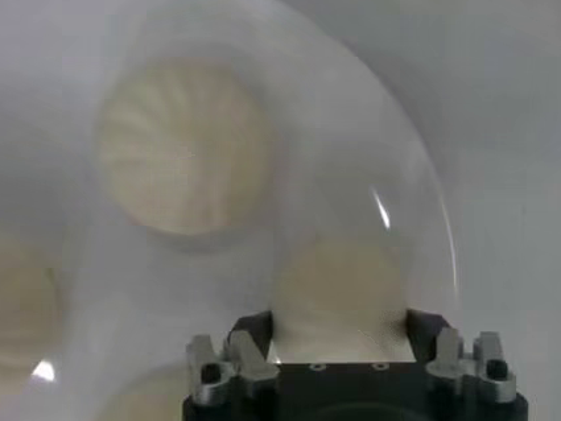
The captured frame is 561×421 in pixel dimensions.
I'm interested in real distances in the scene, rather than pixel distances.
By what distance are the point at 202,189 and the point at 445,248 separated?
0.425 ft

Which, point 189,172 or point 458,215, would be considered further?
point 458,215

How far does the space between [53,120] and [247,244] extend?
10.3cm

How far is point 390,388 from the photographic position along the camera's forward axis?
14.6 centimetres

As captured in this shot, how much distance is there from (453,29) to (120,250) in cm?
22.4

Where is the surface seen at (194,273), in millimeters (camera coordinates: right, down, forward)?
(-42, 31, 219)

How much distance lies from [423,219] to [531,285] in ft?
0.357

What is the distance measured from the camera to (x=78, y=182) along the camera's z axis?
0.205 m

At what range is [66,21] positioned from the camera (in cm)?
19.1

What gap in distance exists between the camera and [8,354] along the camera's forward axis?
194 millimetres

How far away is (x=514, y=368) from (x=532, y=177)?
125mm

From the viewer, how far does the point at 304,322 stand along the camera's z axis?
0.224 meters

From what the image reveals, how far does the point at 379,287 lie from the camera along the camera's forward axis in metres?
0.225

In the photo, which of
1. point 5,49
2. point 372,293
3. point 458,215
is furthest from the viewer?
point 458,215

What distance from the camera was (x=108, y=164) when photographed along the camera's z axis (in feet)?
0.678

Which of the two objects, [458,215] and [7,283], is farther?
[458,215]

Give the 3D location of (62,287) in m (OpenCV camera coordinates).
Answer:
(-0.098, 0.035, 0.204)

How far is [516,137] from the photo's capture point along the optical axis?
26.6cm

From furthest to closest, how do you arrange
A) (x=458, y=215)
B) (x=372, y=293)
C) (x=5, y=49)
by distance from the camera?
(x=458, y=215) > (x=372, y=293) > (x=5, y=49)

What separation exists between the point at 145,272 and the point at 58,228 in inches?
1.67

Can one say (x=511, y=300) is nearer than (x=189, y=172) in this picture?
No

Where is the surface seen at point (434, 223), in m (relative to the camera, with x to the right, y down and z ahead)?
(0.082, 0.007, 0.225)

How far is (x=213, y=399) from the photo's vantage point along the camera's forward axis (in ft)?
0.470
